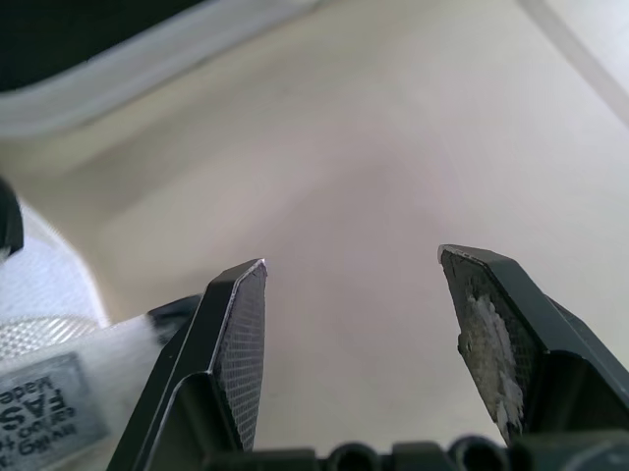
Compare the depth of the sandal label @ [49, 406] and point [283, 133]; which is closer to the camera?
The sandal label @ [49, 406], I think.
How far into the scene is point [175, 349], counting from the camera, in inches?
Approximately 2.6 in.
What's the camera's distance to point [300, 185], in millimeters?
I'd say 135 mm.
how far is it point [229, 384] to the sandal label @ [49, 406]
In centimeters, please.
Somewhere around 4.8 cm.
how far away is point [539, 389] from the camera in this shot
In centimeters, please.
Somewhere near 6.3 cm.
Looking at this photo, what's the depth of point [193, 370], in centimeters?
It's roughly 6.2 cm from the lens.
